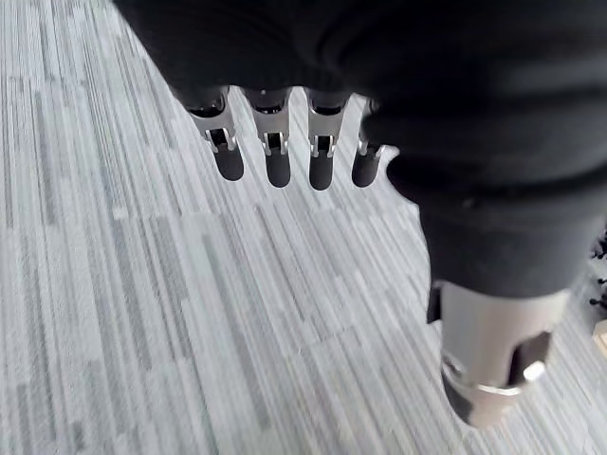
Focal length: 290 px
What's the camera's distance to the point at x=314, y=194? 119.4 centimeters
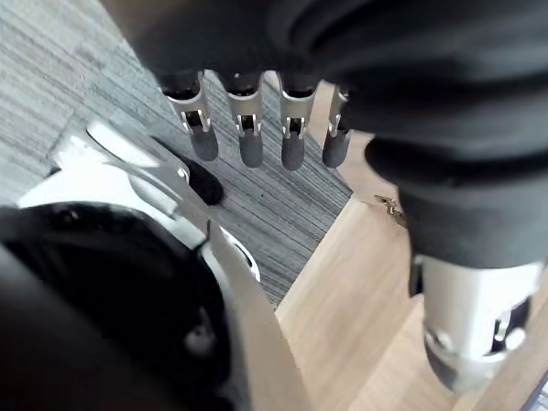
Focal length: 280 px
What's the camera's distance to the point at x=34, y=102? 50.2 centimeters
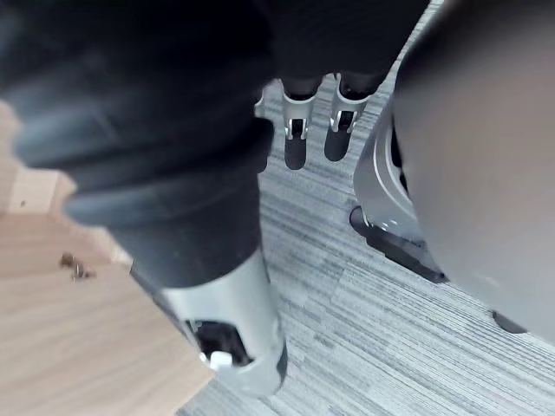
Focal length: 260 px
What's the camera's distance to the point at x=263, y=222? 66.4 centimeters
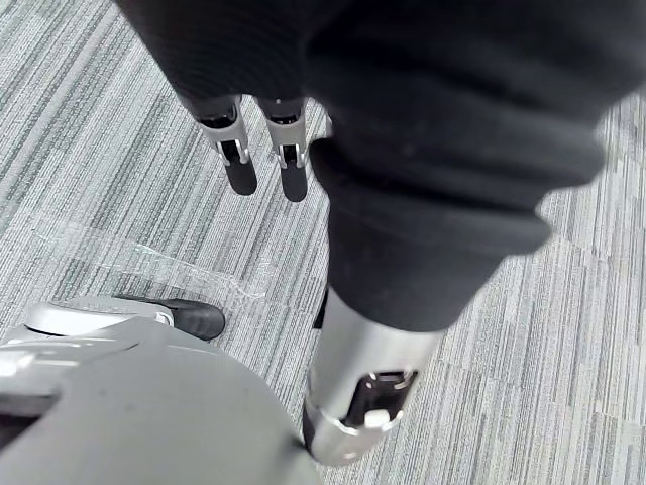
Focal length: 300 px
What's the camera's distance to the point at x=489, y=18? 3.6 centimeters
